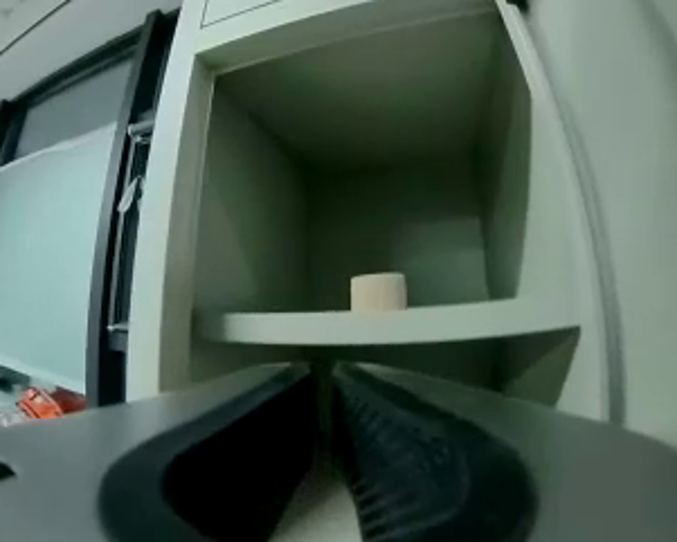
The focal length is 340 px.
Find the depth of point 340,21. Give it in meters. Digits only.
0.207
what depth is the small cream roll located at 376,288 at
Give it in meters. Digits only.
0.247
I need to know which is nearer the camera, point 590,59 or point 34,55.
point 590,59
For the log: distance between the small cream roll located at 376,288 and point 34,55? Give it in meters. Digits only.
2.596
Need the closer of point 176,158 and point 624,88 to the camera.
point 624,88
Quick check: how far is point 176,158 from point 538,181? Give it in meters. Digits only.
0.281
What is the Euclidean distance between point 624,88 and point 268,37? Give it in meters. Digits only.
0.236
